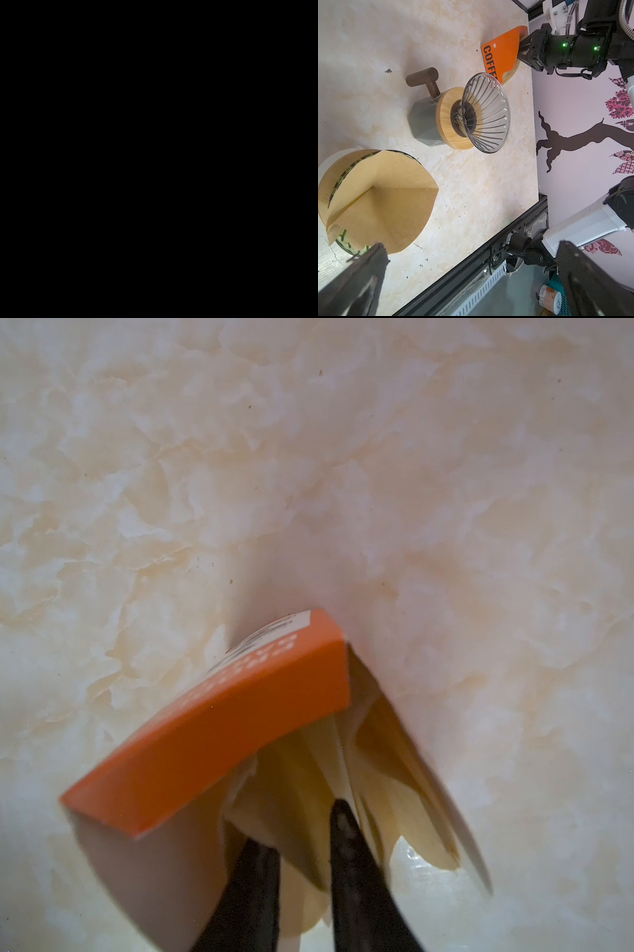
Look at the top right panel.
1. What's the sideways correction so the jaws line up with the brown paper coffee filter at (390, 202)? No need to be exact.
Just about 0.10 metres to the left.
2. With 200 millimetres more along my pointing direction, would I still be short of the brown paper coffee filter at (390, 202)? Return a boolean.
false
